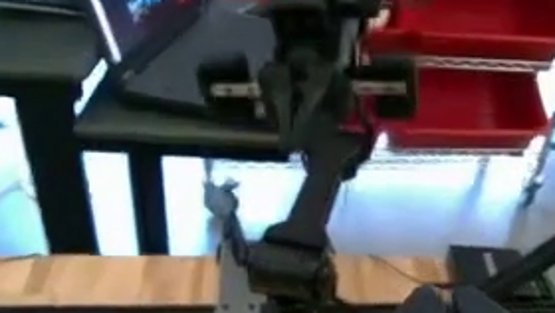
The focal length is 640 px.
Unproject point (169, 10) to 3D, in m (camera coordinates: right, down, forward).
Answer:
(-0.175, -0.242, 1.144)

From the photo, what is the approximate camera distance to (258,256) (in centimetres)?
64.1

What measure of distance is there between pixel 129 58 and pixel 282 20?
0.50 metres

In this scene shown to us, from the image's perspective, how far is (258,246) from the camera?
65.2cm

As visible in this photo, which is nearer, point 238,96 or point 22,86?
point 238,96

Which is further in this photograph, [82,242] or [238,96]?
[82,242]

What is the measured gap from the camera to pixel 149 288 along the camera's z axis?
818 mm

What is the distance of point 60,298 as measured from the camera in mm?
800

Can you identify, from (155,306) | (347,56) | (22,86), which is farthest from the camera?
(22,86)

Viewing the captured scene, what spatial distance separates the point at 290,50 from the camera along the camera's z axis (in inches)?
22.28

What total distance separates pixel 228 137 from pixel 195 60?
0.21 m

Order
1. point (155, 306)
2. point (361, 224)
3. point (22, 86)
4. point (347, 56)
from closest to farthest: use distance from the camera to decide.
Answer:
point (347, 56)
point (155, 306)
point (22, 86)
point (361, 224)

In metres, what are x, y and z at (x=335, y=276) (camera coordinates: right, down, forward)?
(0.065, 0.132, 0.696)

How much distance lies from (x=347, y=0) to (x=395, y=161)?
7.416 ft

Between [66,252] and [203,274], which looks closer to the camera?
[203,274]

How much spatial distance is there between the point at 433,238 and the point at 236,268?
5.628 ft

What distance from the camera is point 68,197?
0.98m

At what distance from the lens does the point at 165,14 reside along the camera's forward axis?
112.7cm

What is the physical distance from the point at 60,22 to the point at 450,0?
154.6cm

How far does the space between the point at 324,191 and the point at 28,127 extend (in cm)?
45.5

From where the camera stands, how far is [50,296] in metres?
0.80

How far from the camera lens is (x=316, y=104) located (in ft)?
1.73

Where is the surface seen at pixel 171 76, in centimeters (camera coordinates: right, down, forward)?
(-15.8, -12.1, 104.2)
